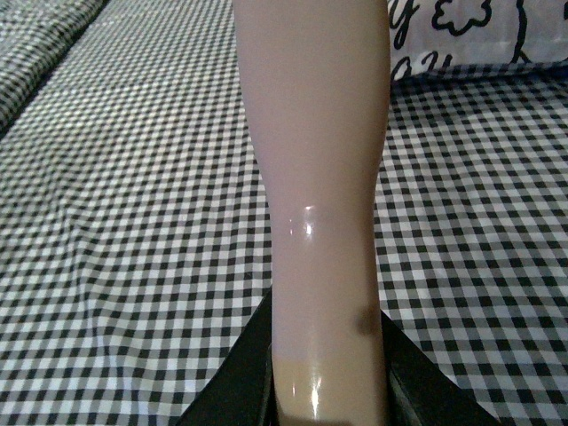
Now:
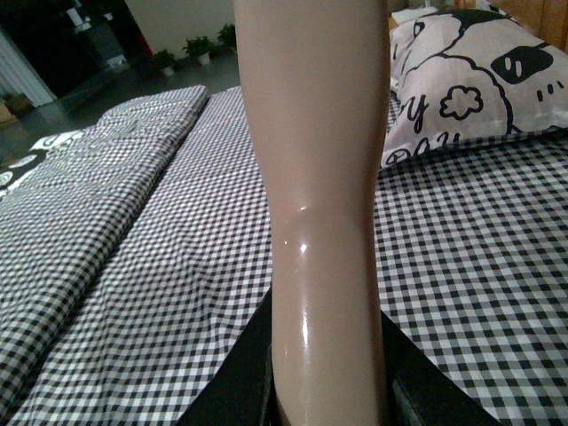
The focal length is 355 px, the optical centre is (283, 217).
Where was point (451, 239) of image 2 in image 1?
[429, 202]
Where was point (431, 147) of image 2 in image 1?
[413, 72]
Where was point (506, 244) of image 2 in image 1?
[500, 215]
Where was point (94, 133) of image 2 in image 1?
out of view
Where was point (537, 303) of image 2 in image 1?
[540, 303]
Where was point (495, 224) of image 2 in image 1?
[486, 185]
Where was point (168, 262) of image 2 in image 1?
[38, 207]
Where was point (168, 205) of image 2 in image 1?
[48, 123]
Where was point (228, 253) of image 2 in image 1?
[125, 200]
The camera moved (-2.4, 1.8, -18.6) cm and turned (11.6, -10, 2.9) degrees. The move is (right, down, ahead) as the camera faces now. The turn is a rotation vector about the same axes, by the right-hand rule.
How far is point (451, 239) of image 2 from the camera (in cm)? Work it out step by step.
Same point in image 1: (429, 202)
Lens distortion: small
With the camera's turn undone = (429, 202) rotated by (-11.6, 10, -2.9) degrees = (511, 267)
Shift in x = 511 − 451 = 60 px
Pixels from centre = 511 − 283 = 228 px
Depth = (focal length × move right − pixels from centre × move ahead) / shift = (355 × (-2.4) − 228 × (-18.6)) / 60 = (-852 − (-4240.8)) / 60 = 3388.8 / 60 = 56.5 cm
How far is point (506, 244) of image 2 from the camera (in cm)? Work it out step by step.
Same point in image 1: (500, 215)
Lens distortion: small
With the camera's turn undone = (500, 215) rotated by (-11.6, 10, -2.9) degrees = (603, 278)
Shift in x = 603 − 506 = 97 px
Pixels from centre = 603 − 283 = 320 px
Depth = (focal length × move right − pixels from centre × move ahead) / shift = (355 × (-2.4) − 320 × (-18.6)) / 97 = (-852 − (-5952)) / 97 = 5100 / 97 = 52.6 cm
